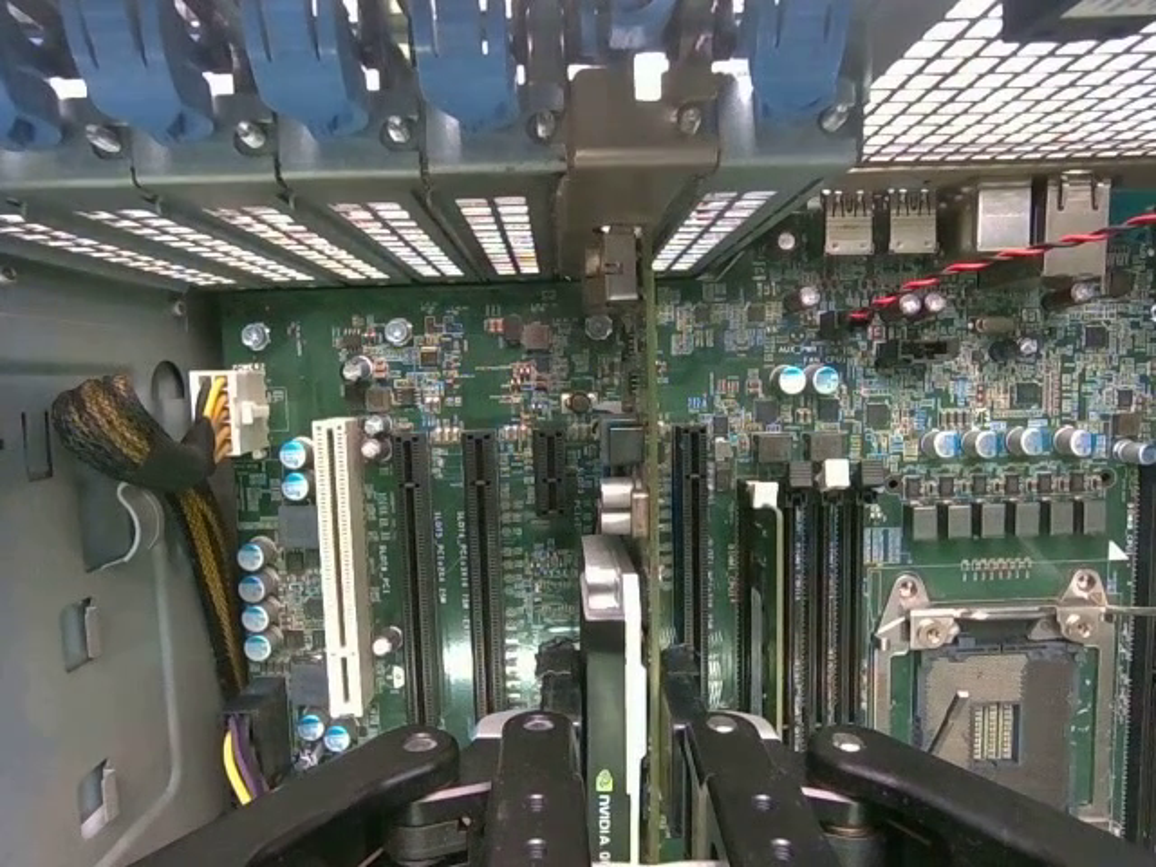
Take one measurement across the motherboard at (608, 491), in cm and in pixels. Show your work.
Real size ≈ 27.5 cm
Endpoints: (235, 463), (1134, 532)
Size in pixels = √((1134 - 235)² + (532 - 463)²) = 902 px
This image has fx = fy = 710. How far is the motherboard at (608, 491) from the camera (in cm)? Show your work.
Distance = focal length × real size / size in pixels = 710 × 27.5 / 902 = 21.6 cm
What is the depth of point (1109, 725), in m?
0.222
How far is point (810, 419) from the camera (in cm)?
21.3
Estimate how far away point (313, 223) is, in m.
0.124
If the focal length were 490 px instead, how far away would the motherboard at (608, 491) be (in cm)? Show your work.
Distance = focal length × real size / size in pixels = 490 × 27.5 / 902 = 14.9 cm
